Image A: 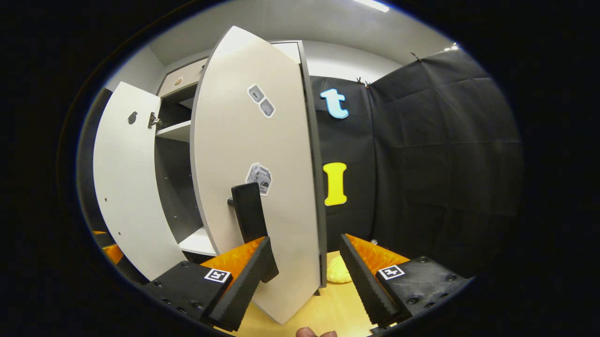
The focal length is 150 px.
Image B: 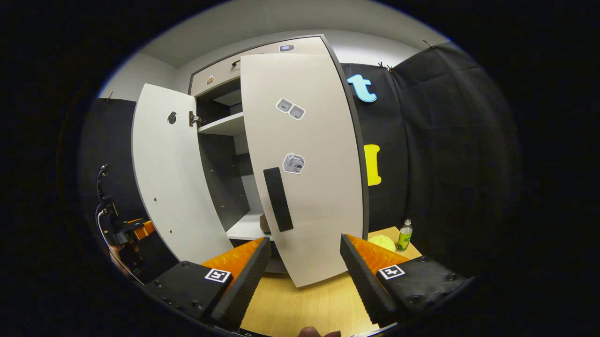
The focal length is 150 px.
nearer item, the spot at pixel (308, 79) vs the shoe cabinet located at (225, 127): spot at pixel (308, 79)
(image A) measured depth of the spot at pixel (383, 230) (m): 0.976
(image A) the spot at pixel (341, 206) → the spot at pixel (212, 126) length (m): 1.011
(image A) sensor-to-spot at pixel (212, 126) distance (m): 0.141
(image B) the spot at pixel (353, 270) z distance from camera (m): 0.087
